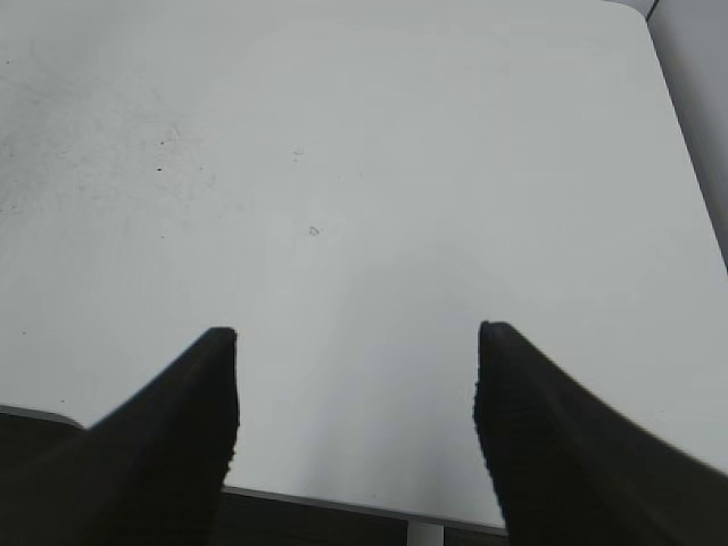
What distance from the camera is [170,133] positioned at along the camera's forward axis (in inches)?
18.18

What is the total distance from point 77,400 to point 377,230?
0.223 metres

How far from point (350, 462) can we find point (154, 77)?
14.82 inches

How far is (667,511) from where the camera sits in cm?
5.9

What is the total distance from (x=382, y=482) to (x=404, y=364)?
0.073m

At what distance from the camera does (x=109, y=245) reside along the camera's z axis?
0.391 m

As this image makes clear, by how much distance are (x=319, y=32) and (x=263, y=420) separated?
39.8 cm

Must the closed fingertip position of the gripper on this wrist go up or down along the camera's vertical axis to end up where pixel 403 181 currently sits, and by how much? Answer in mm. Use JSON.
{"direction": "up", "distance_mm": 83}

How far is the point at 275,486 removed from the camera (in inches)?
12.07

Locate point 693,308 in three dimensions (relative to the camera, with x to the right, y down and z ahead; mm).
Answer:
(232, 40, 400)

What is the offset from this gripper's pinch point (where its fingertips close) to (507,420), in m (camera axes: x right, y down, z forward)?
(0.026, 0.004, -0.022)

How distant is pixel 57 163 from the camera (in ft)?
1.419

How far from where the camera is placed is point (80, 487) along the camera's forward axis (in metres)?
0.066

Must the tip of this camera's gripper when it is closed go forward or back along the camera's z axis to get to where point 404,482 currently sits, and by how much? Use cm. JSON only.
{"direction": "forward", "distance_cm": 19.2}

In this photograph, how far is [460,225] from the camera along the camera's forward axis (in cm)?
42.8

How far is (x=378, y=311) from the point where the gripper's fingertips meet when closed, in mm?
256

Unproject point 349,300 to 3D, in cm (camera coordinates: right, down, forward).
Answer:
(-1.2, 3.3, 38.0)

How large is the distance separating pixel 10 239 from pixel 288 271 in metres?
0.192

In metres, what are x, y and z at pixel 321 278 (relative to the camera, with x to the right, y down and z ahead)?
(-0.032, 0.018, 0.389)

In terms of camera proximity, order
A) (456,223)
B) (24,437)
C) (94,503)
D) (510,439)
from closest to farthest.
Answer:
(94,503) → (510,439) → (24,437) → (456,223)

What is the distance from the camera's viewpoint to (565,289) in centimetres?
40.1

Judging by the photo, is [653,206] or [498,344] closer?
[498,344]

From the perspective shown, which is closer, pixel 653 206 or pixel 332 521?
pixel 332 521

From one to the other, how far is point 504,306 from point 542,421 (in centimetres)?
31.2

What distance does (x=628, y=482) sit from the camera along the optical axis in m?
0.066

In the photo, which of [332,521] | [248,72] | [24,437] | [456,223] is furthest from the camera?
[248,72]

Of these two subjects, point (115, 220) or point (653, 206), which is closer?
point (115, 220)
